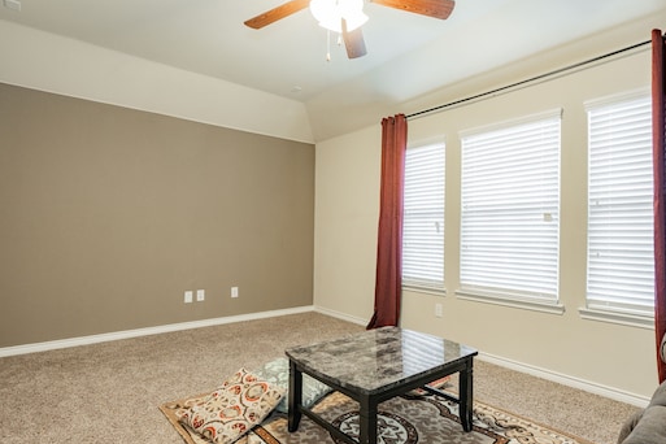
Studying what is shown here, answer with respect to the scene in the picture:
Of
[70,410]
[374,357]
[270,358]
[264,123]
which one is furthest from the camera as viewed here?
[264,123]

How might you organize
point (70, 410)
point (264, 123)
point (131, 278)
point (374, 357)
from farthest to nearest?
point (264, 123)
point (131, 278)
point (70, 410)
point (374, 357)

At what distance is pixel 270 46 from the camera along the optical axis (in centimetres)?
365

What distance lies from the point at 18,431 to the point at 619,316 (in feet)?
12.8

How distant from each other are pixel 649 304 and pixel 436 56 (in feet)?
8.53

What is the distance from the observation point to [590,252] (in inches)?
109

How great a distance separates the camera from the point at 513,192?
10.9 ft

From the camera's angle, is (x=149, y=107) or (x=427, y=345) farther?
(x=149, y=107)

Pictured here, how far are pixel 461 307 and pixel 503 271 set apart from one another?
22.9 inches

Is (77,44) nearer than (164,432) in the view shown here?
No

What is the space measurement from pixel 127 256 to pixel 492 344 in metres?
3.90

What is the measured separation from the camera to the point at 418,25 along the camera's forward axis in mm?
3151

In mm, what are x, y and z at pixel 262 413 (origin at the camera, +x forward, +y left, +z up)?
(2294, 409, -1134)

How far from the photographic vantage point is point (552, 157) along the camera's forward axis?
304cm

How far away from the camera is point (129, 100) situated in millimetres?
4387

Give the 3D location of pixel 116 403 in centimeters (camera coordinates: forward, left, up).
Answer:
(272, 146, -123)

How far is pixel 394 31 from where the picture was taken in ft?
10.8

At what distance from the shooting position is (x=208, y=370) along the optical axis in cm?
332

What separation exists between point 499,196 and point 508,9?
4.88 feet

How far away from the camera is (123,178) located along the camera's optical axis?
4.42 m

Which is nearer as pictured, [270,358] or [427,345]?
[427,345]

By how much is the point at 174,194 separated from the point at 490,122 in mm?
3563

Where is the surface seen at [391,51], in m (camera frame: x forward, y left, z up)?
(3.62, -0.55, 1.59)
